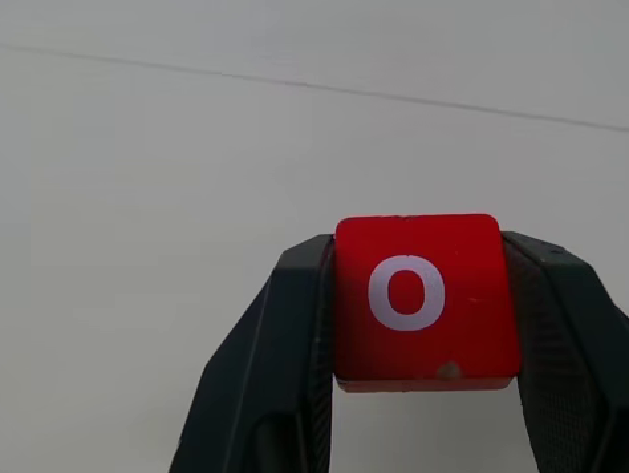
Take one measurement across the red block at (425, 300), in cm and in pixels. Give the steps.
True span ≈ 2.9 cm
Endpoints: (424, 217), (427, 389)
Span in the image = sqrt((427 - 424)^2 + (389 - 217)^2) = 172 px
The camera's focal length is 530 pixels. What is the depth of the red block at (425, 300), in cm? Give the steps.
Distance = focal length * true span / span in the image = 530 * 2.9 / 172 = 8.9 cm
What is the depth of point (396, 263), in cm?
9.0
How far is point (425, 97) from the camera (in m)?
0.230
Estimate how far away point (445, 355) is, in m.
0.085
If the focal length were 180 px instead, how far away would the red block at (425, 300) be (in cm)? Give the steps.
Distance = focal length * true span / span in the image = 180 * 2.9 / 172 = 3.0 cm
